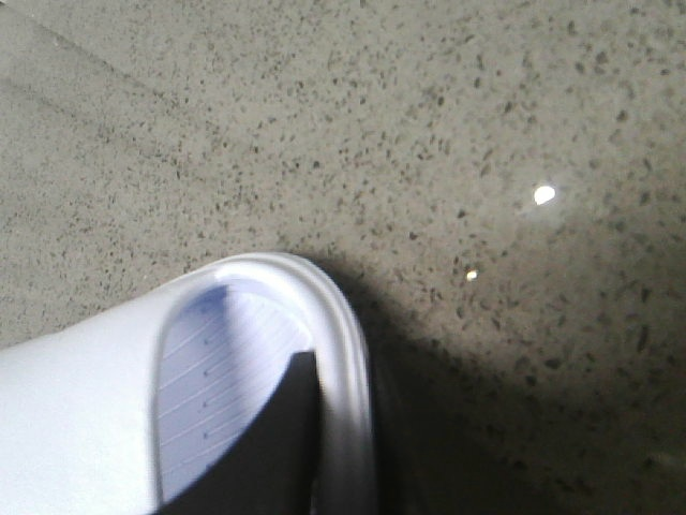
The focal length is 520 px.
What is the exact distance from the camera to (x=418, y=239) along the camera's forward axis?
0.446 ft

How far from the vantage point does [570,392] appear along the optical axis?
0.10 meters

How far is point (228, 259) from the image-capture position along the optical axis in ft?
0.53

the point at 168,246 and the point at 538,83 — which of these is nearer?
the point at 538,83

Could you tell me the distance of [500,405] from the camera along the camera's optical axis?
112 millimetres

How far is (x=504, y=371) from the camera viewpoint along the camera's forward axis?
114mm

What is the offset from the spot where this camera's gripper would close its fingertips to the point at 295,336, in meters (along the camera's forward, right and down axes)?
(0.010, -0.013, -0.010)

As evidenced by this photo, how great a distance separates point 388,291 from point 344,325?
3.1cm

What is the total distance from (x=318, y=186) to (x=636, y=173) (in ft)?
0.29

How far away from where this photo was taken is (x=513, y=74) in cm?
13.3

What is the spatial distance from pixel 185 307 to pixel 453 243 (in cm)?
7.2

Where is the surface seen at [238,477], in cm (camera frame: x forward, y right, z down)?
(6.9, -1.4, 3.0)

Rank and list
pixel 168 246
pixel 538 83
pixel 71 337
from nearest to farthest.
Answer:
1. pixel 538 83
2. pixel 71 337
3. pixel 168 246

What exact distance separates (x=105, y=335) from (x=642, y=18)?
0.15m

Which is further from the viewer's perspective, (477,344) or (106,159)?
(106,159)

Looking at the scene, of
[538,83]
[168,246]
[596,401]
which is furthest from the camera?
[168,246]

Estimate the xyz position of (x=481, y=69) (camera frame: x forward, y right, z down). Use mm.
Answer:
(139, 36, -47)

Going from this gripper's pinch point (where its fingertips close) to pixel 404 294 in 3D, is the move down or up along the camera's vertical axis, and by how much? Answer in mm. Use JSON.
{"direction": "up", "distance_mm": 20}

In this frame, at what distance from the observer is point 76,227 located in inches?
9.91

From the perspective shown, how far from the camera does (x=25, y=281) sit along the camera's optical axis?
0.27m

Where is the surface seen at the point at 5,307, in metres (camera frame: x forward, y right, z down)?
(0.274, -0.177, 0.032)

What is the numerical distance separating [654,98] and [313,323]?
8.6 cm

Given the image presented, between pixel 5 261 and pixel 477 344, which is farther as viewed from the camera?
pixel 5 261

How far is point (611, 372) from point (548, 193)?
0.04 m

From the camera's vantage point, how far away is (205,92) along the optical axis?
0.22 m

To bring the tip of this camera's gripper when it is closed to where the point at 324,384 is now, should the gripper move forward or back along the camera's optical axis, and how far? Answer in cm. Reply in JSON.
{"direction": "back", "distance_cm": 1.9}

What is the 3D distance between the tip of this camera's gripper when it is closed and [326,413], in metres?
0.02
